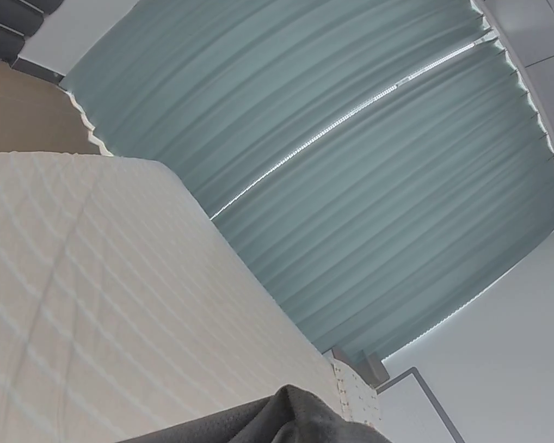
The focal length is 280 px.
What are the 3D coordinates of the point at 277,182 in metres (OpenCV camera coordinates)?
(-0.001, -0.261, 1.890)

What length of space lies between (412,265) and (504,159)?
1116mm

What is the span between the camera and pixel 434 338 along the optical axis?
1796 mm

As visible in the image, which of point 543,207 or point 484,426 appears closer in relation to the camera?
point 484,426

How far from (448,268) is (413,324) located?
53.0cm

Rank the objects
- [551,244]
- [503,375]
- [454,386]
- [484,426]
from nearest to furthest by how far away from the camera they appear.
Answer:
[484,426] → [503,375] → [454,386] → [551,244]

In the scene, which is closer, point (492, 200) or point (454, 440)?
point (454, 440)

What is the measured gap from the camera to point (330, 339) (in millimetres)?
2006

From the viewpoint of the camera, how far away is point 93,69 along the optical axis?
188.5cm

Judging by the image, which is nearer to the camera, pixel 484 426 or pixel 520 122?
pixel 484 426

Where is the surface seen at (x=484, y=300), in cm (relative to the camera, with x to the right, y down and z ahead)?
(159.6, 55.0, 176.6)

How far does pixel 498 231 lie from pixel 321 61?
180.8 cm

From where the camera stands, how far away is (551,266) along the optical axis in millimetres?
1511

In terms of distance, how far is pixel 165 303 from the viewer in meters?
0.737

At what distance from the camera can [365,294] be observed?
194.6cm

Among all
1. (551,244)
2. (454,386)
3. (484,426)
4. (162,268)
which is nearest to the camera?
(162,268)

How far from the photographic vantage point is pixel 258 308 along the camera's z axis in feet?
4.291

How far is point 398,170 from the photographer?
1828 mm

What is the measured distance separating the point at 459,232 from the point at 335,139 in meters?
1.129

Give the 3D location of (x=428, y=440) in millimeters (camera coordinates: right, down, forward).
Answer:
(800, 1153, 1078)

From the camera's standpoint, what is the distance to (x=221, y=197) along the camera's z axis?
1921 mm

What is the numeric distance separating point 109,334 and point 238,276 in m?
0.895

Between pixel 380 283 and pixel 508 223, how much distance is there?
3.875 feet
